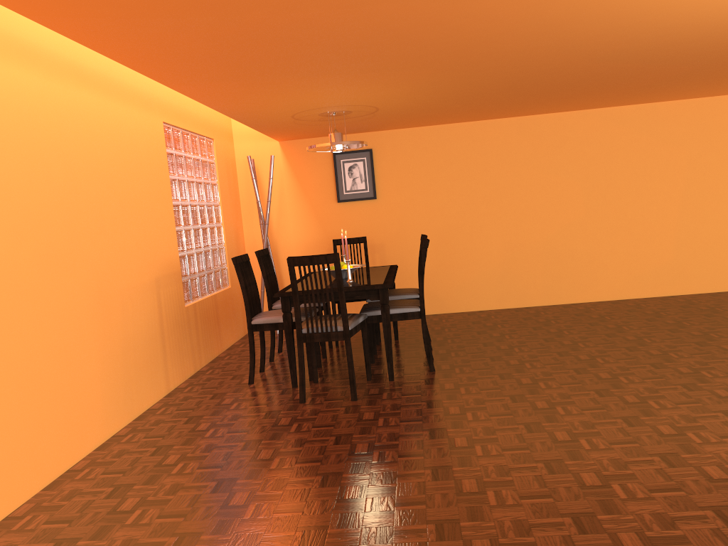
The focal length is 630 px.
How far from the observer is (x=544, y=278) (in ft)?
18.8

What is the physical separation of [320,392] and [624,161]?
3.63 m

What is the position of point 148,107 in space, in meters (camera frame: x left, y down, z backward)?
(1.35, -1.04, -3.96)

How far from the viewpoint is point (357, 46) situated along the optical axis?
274 cm

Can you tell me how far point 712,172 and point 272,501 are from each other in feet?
16.4

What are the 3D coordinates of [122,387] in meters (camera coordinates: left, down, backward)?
(1.27, 0.60, -3.32)

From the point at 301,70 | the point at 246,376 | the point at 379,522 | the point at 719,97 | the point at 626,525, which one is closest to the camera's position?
the point at 626,525

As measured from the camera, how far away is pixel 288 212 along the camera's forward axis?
5854mm

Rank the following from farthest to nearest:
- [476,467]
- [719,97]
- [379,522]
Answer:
[719,97], [476,467], [379,522]

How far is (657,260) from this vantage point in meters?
5.64

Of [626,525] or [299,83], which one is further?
[299,83]

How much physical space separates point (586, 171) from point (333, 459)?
404 cm

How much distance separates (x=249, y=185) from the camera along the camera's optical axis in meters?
5.86

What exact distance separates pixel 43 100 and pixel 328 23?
4.51 feet

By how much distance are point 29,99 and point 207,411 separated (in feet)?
5.80

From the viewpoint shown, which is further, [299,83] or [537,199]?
[537,199]

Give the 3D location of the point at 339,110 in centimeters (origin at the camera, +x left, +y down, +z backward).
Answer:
(17, -113, -438)

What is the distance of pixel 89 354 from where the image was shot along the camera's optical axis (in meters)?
3.01

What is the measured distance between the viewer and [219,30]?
2.34m

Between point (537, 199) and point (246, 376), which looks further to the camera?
point (537, 199)

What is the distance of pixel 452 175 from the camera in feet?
18.7

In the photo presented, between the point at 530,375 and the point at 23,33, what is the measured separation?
3012 millimetres

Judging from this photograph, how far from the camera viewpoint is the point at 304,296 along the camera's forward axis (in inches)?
133
